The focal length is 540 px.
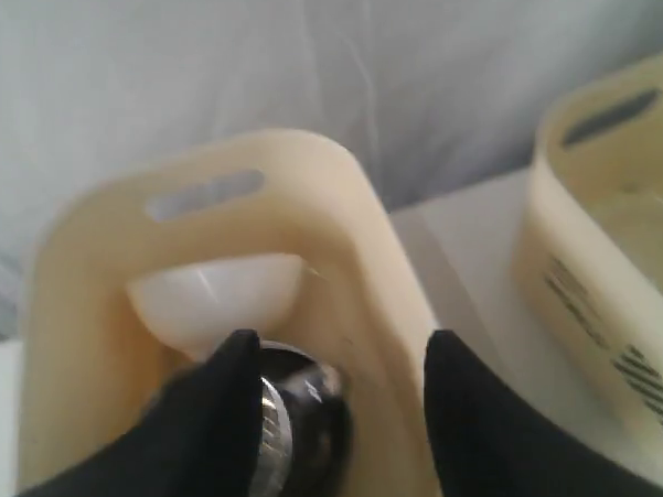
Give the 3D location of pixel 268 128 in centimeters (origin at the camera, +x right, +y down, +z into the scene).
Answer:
(-4.9, -9.4, 42.0)

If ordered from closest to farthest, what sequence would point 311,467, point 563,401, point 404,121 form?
point 311,467
point 563,401
point 404,121

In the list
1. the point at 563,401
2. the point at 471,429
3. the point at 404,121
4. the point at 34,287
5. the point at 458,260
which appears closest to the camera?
the point at 471,429

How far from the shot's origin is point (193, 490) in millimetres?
71

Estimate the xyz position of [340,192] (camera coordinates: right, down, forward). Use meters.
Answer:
(0.005, -0.034, 0.326)

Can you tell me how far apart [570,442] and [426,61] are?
38.2cm

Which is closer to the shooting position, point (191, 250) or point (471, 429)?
point (471, 429)

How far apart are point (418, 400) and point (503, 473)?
0.865 feet

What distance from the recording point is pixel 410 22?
0.383 meters

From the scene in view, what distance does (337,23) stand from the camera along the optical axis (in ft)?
1.196

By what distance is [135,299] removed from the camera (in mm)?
353

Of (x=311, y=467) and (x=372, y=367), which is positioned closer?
(x=311, y=467)

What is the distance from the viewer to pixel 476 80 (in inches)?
17.69

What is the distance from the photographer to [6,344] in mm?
428

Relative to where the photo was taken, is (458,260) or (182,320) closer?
(182,320)

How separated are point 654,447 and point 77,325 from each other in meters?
0.326

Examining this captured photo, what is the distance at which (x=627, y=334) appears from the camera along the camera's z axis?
28.1cm

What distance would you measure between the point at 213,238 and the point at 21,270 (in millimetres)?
200

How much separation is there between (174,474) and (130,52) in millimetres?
323

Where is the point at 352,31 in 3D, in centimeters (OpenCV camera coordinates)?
(1.5, -15.1, 37.3)

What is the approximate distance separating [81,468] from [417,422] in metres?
0.293

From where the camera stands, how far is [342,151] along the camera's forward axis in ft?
0.997

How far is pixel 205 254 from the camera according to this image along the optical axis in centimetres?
38.1
